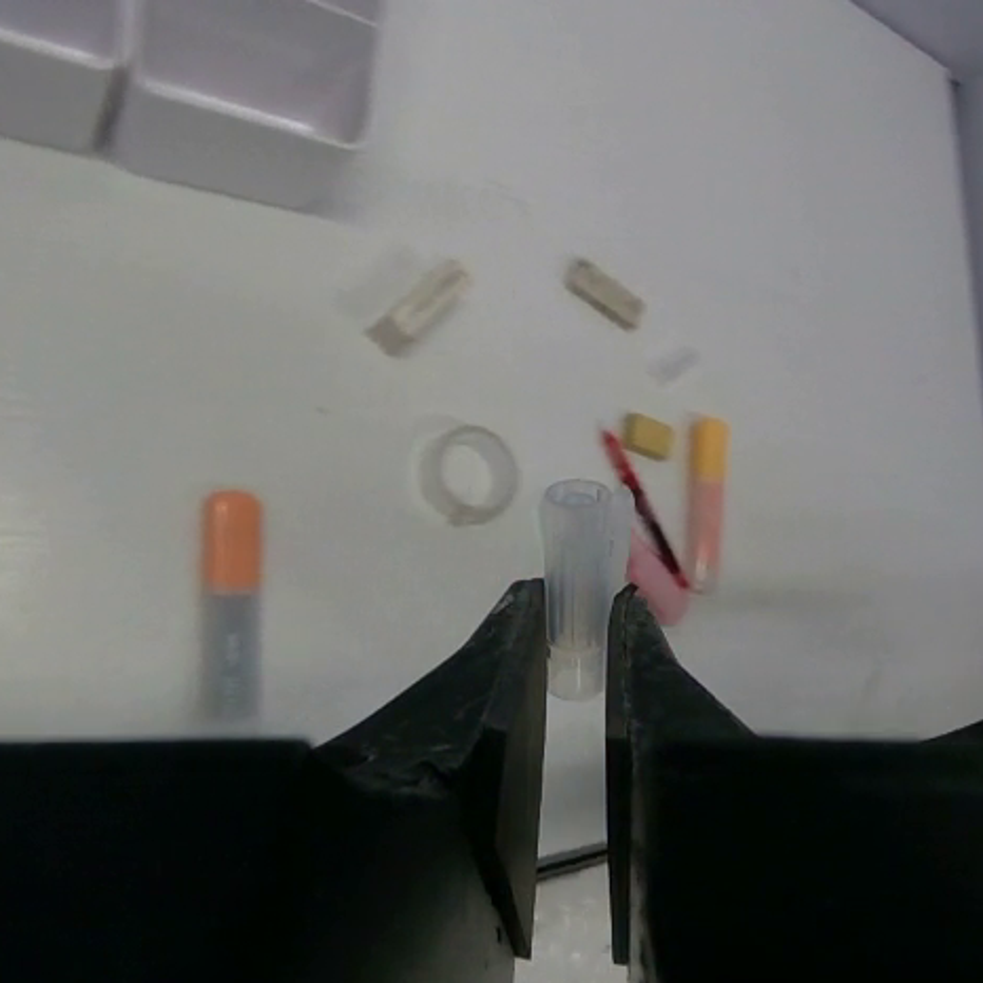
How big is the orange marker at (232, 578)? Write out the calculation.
True size ≈ 10.1 cm
Endpoints: (232, 490), (232, 718)
Apparent size = 718 − 490 = 228 px
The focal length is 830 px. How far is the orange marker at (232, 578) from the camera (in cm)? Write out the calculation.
Distance = focal length × true size / apparent size = 830 × 10.1 / 228 = 36.8 cm
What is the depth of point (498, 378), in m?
0.475
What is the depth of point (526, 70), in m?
0.516
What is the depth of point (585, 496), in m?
0.137
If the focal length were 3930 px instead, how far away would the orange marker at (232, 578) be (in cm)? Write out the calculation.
Distance = focal length × true size / apparent size = 3930 × 10.1 / 228 = 174.1 cm
